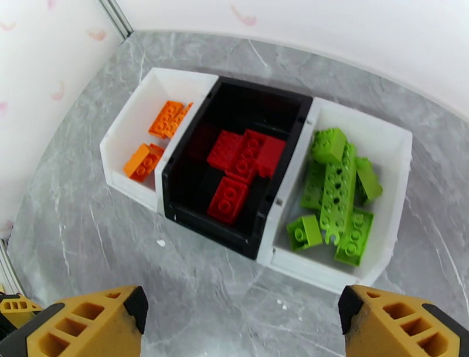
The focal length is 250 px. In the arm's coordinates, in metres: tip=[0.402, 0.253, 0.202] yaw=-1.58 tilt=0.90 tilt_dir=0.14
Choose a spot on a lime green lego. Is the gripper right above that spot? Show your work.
Lime green lego: pixel (305, 235)
Going straight down, the gripper lands at: (273, 287)
Error right in the image ≈ 0.036 m
Error up in the image ≈ 0.055 m
Image right, in the arm's axes = (cos(yaw), sin(yaw)) = (cos(-1.58), sin(-1.58)) = (-0.009, -1.000)
Image up, in the arm's axes = (-sin(yaw), cos(yaw)) = (1.000, -0.009)
Move = error right × image right + error up × image up = 0.036 × (-0.009, -1.000) + 0.055 × (1.000, -0.009) = (0.055, -0.036) m
Goal = tip + move = (0.402, 0.253) + (0.055, -0.036) = (0.457, 0.217) m
Distance to move = √(0.055² + (-0.036)²) = 0.066 m
Lined up (within 0.02 m)? 0.066 ≥ 0.02, so no
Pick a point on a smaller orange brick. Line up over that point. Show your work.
Smaller orange brick: pixel (172, 108)
Going straight down, the gripper lands at: (273, 287)
Error right in the image ≈ -0.145 m
Error up in the image ≈ 0.263 m
Image right, in the arm's axes = (cos(yaw), sin(yaw)) = (cos(-1.58), sin(-1.58)) = (-0.009, -1.000)
Image up, in the arm's axes = (-sin(yaw), cos(yaw)) = (1.000, -0.009)
Move = error right × image right + error up × image up = -0.145 × (-0.009, -1.000) + 0.263 × (1.000, -0.009) = (0.264, 0.143) m
Goal = tip + move = (0.402, 0.253) + (0.264, 0.143) = (0.666, 0.396) m
Distance to move = √(0.264² + 0.143²) = 0.300 m
Lined up before the move (within 0.02 m)? 0.300 ≥ 0.02, so no
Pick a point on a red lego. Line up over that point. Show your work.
Red lego: pixel (230, 196)
Going straight down, the gripper lands at: (273, 287)
Error right in the image ≈ -0.046 m
Error up in the image ≈ 0.108 m
Image right, in the arm's axes = (cos(yaw), sin(yaw)) = (cos(-1.58), sin(-1.58)) = (-0.009, -1.000)
Image up, in the arm's axes = (-sin(yaw), cos(yaw)) = (1.000, -0.009)
Move = error right × image right + error up × image up = -0.046 × (-0.009, -1.000) + 0.108 × (1.000, -0.009) = (0.108, 0.045) m
Goal = tip + move = (0.402, 0.253) + (0.108, 0.045) = (0.510, 0.298) m
Distance to move = √(0.108² + 0.045²) = 0.117 m
Lined up before the move (within 0.02 m)? 0.117 ≥ 0.02, so no
